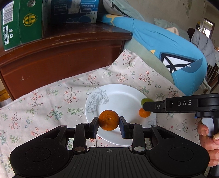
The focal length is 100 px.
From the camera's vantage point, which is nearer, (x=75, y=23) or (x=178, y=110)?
(x=178, y=110)

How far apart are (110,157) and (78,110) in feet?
0.765

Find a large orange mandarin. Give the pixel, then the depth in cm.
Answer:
(108, 120), 13.8 cm

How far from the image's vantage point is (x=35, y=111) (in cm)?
23.2

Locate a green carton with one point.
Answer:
(23,22)

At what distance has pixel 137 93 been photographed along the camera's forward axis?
1.105 feet

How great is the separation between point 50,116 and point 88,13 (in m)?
0.459

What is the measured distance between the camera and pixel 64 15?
341 millimetres

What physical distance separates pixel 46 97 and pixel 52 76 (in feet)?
0.225

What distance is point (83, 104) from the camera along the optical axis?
0.285 meters

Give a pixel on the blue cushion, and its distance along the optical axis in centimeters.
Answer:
[164, 45], 25.9 centimeters

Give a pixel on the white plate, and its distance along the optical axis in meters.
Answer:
(123, 95), 0.331 meters

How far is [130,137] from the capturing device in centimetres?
10.5

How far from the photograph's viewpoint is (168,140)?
0.064 metres

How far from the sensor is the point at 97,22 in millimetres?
444

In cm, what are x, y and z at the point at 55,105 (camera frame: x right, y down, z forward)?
(-15.6, 3.2, 26.2)

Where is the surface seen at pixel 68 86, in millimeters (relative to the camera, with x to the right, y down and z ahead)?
(-132, -27, 308)

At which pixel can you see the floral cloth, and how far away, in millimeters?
(57, 103), 268 millimeters

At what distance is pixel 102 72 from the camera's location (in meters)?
0.383

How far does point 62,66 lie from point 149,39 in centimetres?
29.9

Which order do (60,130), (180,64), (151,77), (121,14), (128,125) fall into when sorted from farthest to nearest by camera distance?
(121,14), (151,77), (180,64), (128,125), (60,130)

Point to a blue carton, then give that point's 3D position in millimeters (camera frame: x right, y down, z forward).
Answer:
(73, 10), at (-167, -391, 335)

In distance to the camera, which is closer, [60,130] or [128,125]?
[60,130]
